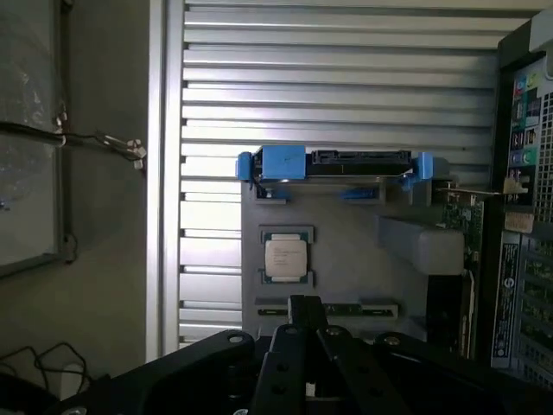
- Which is further into the scene, the spot at pixel (x=239, y=346) or the silver slatted metal table at (x=337, y=78)?
- the silver slatted metal table at (x=337, y=78)
- Find the distance between the silver slatted metal table at (x=337, y=78) and the open dark grey computer case at (x=527, y=260).
- 0.263 m
- Estimate the distance from the camera to the cpu at (x=285, y=256).
- 0.347 m
- Camera distance of the open dark grey computer case at (x=527, y=260)?
- 0.330 m
- Let me know the depth of the spot at pixel (x=255, y=323).
- 0.362 m
- Calculate the distance from the grey plastic tray at (x=354, y=260) to the cpu at (x=285, y=256).
- 0.074 m
- Is the grey plastic tray at (x=354, y=260) at less than 0.21 m from the camera? (Y/N)
- N
